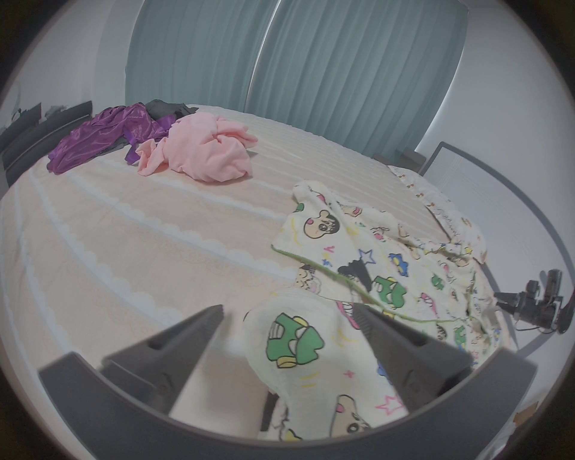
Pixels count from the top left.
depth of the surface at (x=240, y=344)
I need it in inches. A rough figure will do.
I'd estimate 4 in.

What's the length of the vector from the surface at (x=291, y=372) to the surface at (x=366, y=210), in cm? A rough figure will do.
24 cm or so.

